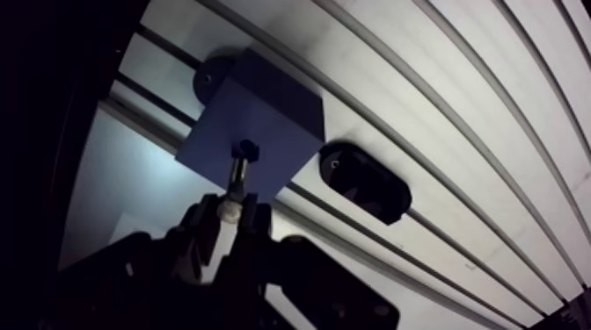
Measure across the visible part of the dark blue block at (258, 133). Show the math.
Real size ≈ 7.3 cm
Edges: (209, 101), (303, 164)
Size in pixels = √((303 - 209)² + (164 - 101)²) = 113 px
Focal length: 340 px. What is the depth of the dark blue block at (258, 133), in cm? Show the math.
Distance = focal length × real size / size in pixels = 340 × 7.3 / 113 = 22.0 cm
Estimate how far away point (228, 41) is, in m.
0.244
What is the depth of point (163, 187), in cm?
31.8
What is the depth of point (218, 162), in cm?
22.5
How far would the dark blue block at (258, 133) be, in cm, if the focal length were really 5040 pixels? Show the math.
Distance = focal length × real size / size in pixels = 5040 × 7.3 / 113 = 325.6 cm
